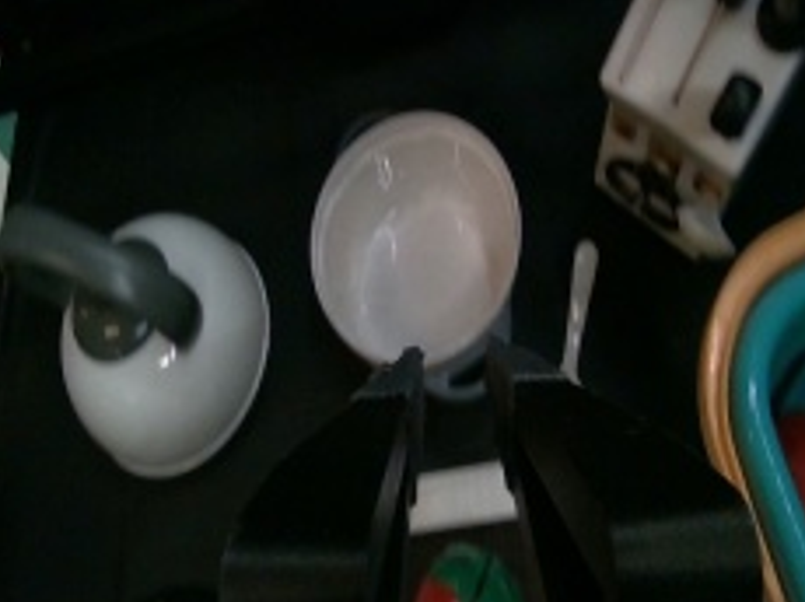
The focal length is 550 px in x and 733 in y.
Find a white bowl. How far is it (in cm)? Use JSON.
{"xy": [414, 229], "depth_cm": 36.7}
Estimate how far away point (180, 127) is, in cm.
43.0
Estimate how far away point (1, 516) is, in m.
0.341
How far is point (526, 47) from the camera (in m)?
0.413
